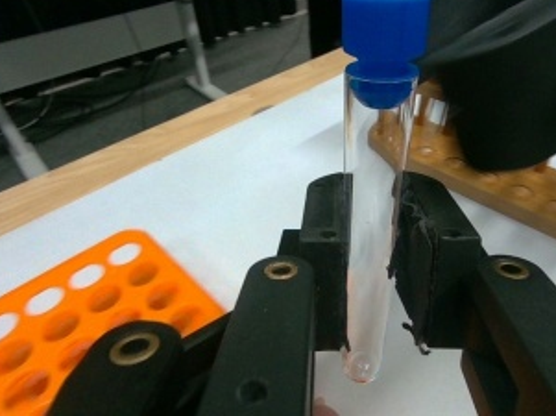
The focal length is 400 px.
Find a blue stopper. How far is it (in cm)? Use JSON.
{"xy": [385, 8], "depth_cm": 5.6}
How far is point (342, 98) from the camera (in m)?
0.48
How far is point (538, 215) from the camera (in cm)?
30.7
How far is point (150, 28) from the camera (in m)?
1.58
